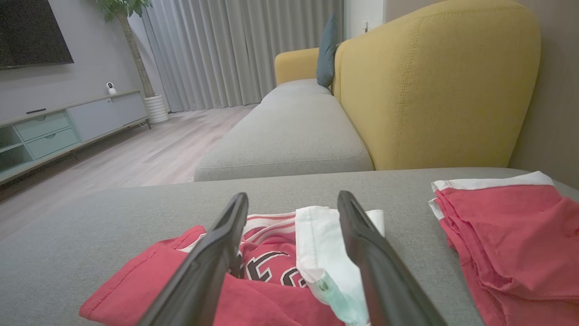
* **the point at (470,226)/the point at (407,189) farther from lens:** The point at (407,189)
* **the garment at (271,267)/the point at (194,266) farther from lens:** The garment at (271,267)
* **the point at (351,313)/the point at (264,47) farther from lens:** The point at (264,47)
